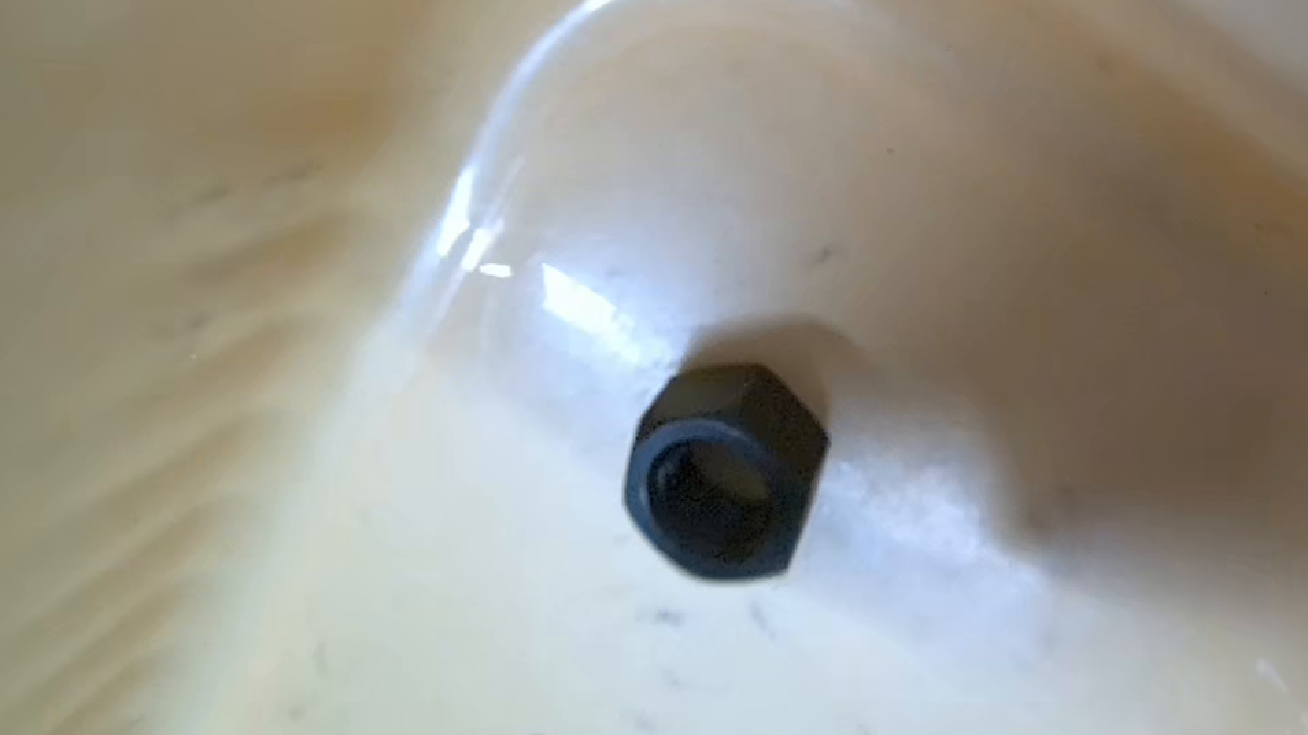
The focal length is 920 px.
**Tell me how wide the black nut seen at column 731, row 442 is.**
About 2.0 centimeters.

